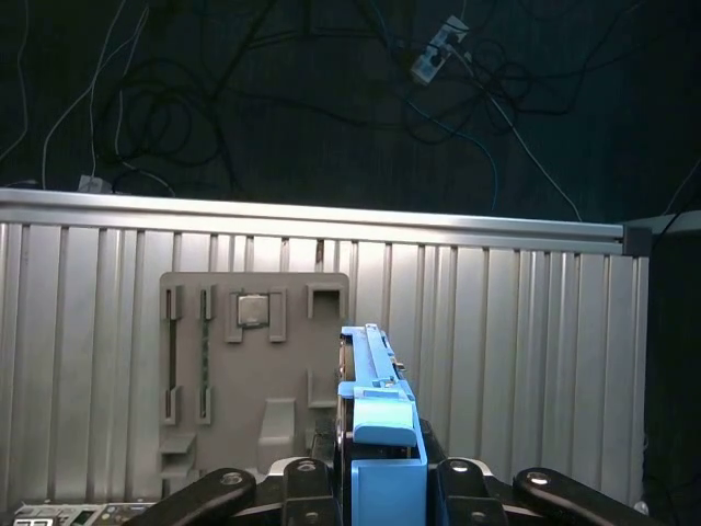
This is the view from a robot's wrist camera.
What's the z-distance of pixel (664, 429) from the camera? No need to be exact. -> 57 in
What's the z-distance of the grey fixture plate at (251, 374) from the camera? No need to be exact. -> 19 in
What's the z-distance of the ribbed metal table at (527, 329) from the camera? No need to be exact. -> 21 in
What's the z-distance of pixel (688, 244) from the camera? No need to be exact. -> 58 in
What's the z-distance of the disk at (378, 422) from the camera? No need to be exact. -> 4 in
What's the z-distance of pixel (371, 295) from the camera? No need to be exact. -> 20 in
